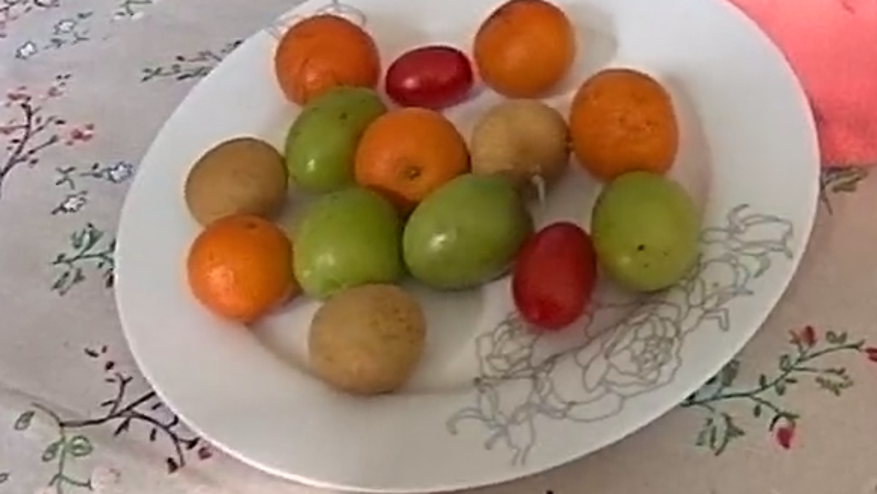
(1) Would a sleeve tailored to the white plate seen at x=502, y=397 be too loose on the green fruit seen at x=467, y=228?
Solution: yes
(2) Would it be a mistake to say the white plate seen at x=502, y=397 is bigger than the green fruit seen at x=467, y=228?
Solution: no
